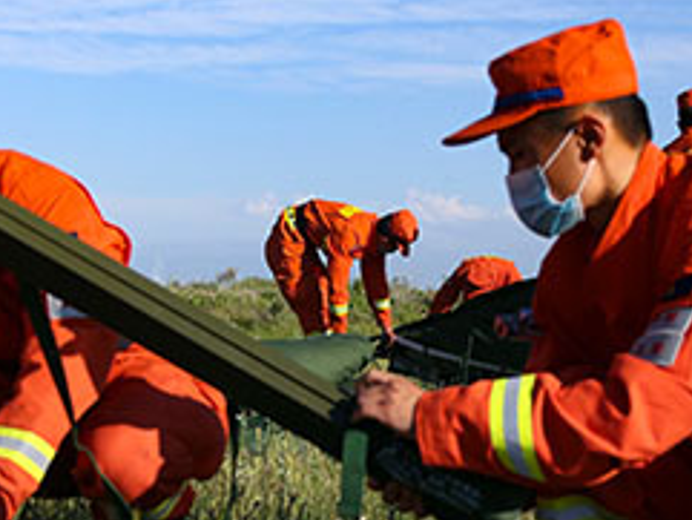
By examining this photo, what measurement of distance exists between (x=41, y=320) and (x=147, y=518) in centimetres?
86

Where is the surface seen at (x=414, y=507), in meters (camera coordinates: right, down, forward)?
(0.18, 0.64, 3.52)

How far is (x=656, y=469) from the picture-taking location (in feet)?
12.1

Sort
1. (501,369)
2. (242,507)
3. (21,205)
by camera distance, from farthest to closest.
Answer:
1. (501,369)
2. (242,507)
3. (21,205)

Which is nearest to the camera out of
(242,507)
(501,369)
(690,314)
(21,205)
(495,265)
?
(690,314)

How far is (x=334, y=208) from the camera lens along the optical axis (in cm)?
1518

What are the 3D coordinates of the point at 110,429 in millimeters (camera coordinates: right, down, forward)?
(-672, 485, 3961)

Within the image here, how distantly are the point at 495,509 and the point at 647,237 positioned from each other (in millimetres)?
797

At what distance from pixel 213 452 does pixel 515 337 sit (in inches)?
176

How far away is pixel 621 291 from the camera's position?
3.57 metres

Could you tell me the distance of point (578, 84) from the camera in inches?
134

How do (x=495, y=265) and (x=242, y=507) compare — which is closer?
(x=242, y=507)

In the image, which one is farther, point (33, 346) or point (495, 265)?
point (495, 265)

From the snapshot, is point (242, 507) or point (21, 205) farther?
point (242, 507)

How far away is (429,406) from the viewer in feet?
10.3

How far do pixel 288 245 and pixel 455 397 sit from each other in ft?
40.5

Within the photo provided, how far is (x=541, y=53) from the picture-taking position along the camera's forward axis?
11.2 feet

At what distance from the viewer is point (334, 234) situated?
1503 centimetres

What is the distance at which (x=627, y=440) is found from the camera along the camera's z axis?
299 centimetres

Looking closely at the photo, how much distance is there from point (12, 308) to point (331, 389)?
4.39ft

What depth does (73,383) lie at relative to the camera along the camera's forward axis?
387cm

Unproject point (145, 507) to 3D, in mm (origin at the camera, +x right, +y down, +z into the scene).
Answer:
(-603, 742, 4143)

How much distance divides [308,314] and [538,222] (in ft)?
39.7
